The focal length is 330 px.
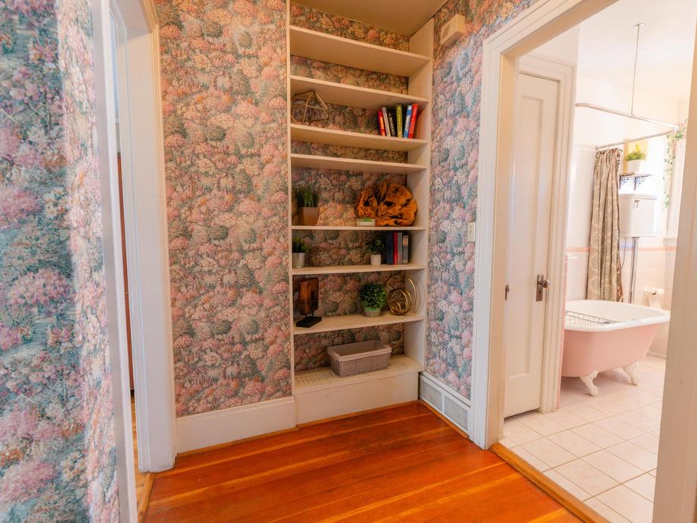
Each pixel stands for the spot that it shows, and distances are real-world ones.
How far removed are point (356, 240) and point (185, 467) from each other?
5.80ft

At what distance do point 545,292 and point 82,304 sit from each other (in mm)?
2458

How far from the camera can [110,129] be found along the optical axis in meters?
0.69

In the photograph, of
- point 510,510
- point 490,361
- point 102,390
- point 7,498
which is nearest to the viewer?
point 7,498

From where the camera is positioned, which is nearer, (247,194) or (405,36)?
(247,194)

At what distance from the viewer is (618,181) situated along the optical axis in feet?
11.4

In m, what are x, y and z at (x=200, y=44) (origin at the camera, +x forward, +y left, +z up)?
(1.77, 0.79, 1.16)

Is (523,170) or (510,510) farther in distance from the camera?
(523,170)

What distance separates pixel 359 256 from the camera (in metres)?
2.59

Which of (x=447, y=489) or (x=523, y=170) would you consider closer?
(x=447, y=489)

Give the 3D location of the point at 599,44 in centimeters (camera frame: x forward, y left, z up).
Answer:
(267, -205, 178)

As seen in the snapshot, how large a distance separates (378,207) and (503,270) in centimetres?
98

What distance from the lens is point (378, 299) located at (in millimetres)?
2425

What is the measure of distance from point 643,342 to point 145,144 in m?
3.82

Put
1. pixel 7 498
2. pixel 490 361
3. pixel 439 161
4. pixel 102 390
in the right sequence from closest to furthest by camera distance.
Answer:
pixel 7 498 < pixel 102 390 < pixel 490 361 < pixel 439 161

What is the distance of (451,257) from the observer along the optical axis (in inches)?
85.8

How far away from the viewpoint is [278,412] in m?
2.07

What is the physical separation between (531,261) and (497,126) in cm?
93

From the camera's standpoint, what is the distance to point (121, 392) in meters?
0.71

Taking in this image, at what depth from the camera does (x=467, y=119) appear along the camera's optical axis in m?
1.99

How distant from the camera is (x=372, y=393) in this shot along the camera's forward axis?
2334 mm

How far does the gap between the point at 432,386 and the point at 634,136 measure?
367cm

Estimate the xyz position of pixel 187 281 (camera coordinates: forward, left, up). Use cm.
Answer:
(182, 89, -11)
